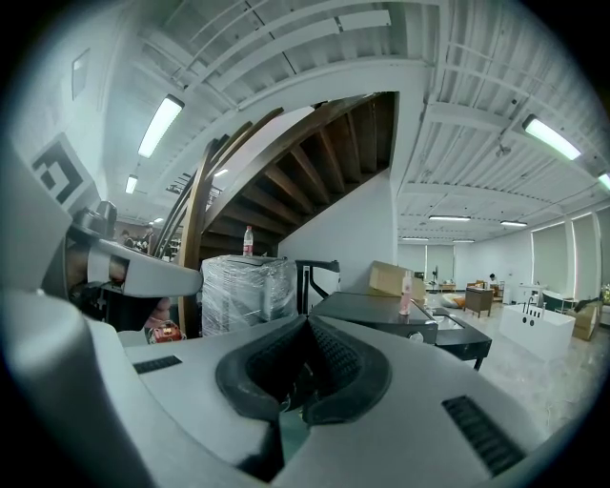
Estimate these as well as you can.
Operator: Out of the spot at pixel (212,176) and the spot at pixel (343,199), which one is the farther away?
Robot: spot at pixel (343,199)
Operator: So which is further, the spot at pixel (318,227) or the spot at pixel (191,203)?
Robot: spot at pixel (318,227)
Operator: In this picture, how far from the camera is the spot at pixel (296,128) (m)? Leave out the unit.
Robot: 0.95
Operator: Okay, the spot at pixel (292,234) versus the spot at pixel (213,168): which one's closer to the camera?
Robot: spot at pixel (213,168)
